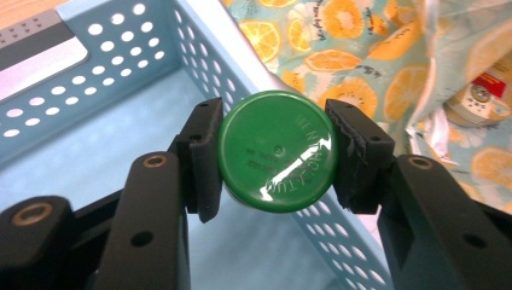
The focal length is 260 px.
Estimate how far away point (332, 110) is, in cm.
9.4
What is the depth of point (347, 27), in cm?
26.1
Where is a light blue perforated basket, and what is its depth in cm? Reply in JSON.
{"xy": [138, 54], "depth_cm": 19.9}
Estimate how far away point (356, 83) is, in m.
0.194
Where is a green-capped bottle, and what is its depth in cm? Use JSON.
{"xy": [275, 150], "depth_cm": 7.9}
